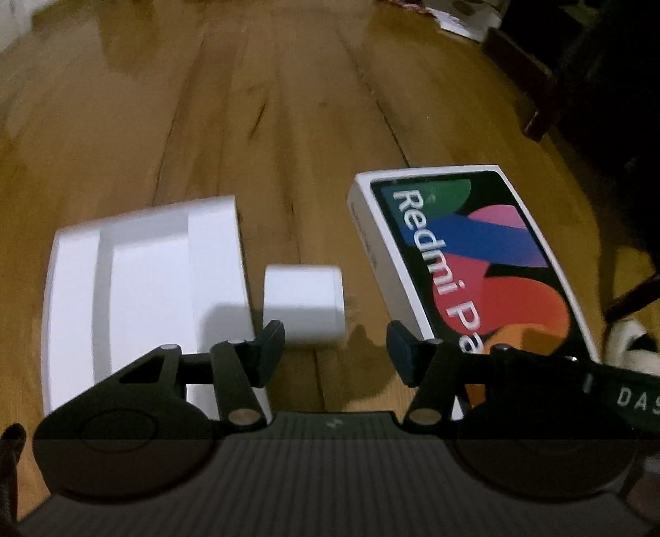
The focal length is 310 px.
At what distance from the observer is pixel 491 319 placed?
0.21 m

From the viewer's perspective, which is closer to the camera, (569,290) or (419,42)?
(569,290)

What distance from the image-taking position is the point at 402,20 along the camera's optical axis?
28.55 inches

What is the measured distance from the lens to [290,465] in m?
0.05

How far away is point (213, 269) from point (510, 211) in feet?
0.92

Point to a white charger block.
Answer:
[303, 303]

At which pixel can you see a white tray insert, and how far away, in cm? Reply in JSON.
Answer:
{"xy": [140, 289], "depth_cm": 22.3}

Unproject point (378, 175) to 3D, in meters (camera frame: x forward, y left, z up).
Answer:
(0.265, -0.038, 0.077)

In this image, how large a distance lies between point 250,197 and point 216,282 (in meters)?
0.11

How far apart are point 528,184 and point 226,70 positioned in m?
0.51

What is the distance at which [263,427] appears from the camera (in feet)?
0.20

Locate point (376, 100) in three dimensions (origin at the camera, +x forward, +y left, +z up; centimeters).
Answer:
(41.3, -6.1, 24.1)

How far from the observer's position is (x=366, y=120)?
0.38 m

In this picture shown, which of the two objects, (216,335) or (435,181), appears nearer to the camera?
(216,335)

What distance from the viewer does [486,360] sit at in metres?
0.09

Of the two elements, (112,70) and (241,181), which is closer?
(241,181)

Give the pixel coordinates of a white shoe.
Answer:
(630, 342)

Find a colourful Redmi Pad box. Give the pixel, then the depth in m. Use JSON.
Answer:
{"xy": [474, 264], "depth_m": 0.233}

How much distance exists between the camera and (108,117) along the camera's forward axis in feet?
1.11

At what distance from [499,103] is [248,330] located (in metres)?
0.62

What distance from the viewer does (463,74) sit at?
1.786ft
